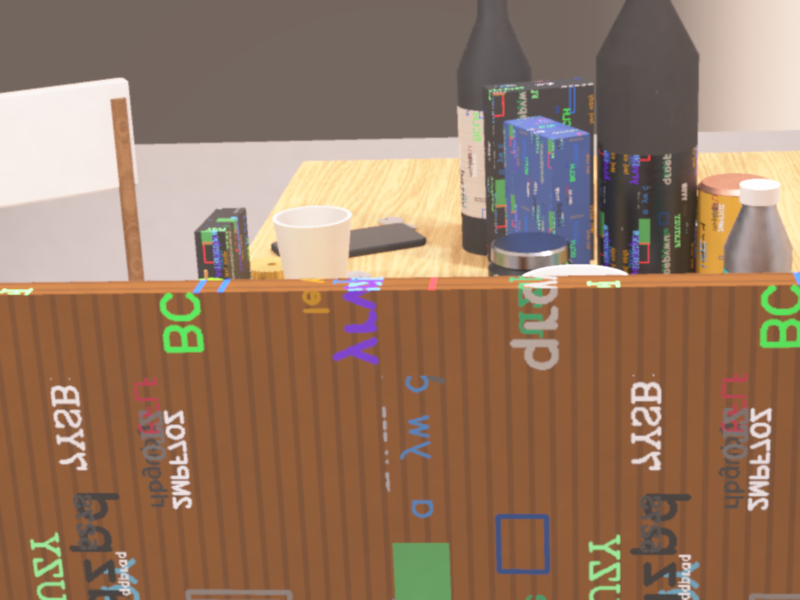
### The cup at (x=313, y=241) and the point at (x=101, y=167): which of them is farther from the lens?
point at (x=101, y=167)

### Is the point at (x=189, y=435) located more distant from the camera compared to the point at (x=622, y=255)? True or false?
false

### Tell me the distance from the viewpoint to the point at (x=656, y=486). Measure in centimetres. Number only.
81

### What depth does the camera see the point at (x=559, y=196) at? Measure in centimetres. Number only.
137

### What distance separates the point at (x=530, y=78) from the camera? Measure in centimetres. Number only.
158

